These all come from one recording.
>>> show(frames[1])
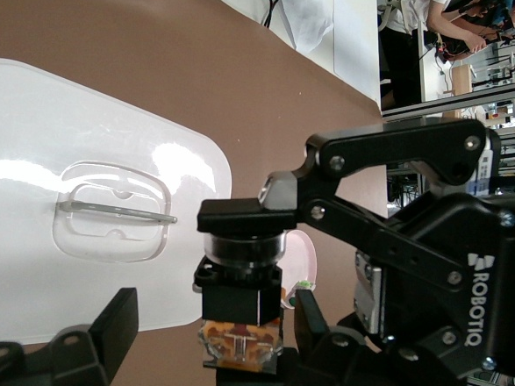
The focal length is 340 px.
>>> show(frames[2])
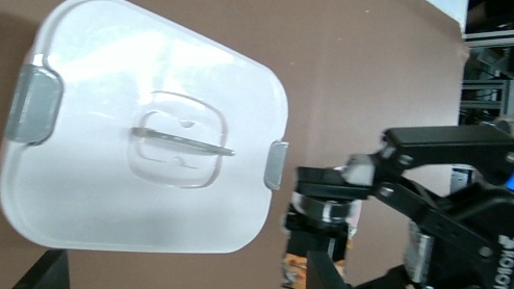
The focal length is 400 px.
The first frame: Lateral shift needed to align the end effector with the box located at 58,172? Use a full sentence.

The side offset from the fingertips to the box located at 58,172 works out to 14.8 cm to the left.

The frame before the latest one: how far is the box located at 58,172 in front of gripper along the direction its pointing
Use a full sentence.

The remaining forward travel before the fingers are even with the box located at 58,172 is 14.2 cm.

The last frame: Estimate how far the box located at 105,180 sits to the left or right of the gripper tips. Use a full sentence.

The lateral offset of the box located at 105,180 from the gripper fingertips is 9.0 cm to the left.

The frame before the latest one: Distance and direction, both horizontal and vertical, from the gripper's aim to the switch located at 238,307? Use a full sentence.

Pointing the fingers straight at the switch located at 238,307 calls for a shift of 1.1 cm to the right and 1.8 cm up.

